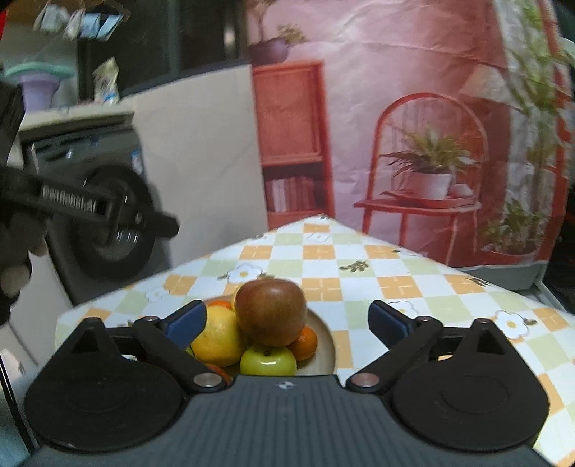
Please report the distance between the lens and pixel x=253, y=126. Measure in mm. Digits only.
1012

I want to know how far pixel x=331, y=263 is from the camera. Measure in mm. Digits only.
416

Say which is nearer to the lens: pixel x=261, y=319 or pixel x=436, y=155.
pixel x=261, y=319

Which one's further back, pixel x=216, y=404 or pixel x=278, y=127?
pixel x=278, y=127

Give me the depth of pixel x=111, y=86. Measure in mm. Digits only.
981

